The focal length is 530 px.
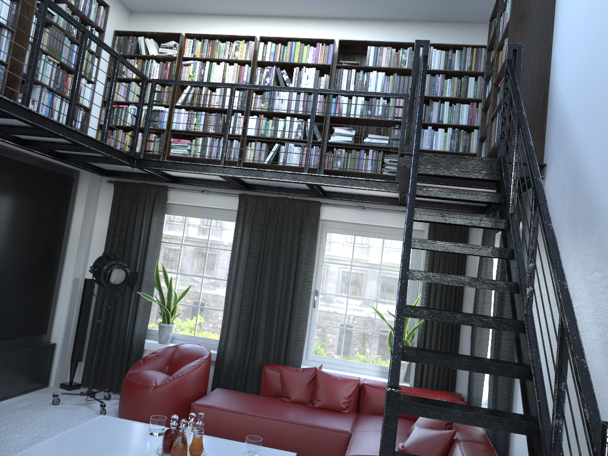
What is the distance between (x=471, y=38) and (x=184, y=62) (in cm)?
322

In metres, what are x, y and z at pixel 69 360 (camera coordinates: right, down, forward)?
(-2.70, 1.77, 6.07)

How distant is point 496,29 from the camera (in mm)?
4486

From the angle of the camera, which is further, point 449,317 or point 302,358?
point 302,358

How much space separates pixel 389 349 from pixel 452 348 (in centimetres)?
64

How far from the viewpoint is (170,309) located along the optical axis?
591 cm

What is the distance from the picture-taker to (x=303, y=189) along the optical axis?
5.79 metres

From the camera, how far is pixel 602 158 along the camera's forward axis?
2436 millimetres

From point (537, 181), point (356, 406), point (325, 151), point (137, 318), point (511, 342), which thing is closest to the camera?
point (537, 181)

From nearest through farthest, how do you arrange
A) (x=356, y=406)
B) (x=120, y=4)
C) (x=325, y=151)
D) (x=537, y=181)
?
(x=537, y=181) → (x=356, y=406) → (x=325, y=151) → (x=120, y=4)

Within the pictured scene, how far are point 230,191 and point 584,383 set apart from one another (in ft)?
15.8

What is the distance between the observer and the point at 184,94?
600 centimetres

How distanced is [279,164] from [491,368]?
12.5ft

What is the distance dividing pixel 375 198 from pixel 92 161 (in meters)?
2.96

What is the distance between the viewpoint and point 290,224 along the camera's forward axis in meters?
5.75

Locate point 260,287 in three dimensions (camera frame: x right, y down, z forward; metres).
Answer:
(-0.48, 0.88, 5.73)

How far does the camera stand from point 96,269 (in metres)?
5.32

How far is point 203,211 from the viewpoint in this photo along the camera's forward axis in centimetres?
619

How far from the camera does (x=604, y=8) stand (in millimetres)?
2637

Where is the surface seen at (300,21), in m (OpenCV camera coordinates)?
(-0.05, -2.17, 6.15)

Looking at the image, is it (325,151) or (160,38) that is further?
(160,38)

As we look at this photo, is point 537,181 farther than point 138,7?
No

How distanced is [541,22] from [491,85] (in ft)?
3.21
